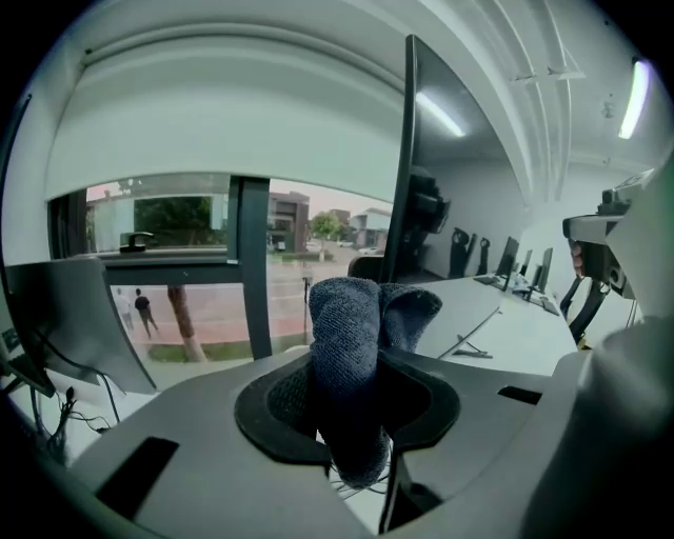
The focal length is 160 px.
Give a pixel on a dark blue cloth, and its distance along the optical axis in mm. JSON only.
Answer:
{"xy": [353, 322], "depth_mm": 84}

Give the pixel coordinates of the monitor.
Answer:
(405, 158)

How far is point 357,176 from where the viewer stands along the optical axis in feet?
1.651

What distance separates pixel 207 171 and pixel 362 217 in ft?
1.719

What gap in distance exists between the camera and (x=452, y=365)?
66 millimetres

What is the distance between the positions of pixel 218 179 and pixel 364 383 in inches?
22.05

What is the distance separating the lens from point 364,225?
1.997ft

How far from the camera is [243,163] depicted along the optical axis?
0.345 metres

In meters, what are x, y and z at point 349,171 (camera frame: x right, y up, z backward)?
(0.026, 0.327, -0.485)

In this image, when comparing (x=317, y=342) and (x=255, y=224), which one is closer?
(x=317, y=342)

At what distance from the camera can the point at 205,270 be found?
40.3cm

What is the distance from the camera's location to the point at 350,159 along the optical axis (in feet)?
1.563

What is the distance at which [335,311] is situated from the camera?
8.7cm

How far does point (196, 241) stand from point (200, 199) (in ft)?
0.418

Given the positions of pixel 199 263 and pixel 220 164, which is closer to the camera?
pixel 220 164

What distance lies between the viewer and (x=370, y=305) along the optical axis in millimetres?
95

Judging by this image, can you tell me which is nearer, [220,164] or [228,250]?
[220,164]

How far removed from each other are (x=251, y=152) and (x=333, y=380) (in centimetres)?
52.7

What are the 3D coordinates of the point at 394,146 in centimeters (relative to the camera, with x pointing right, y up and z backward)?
(21.6, 49.7, -54.0)
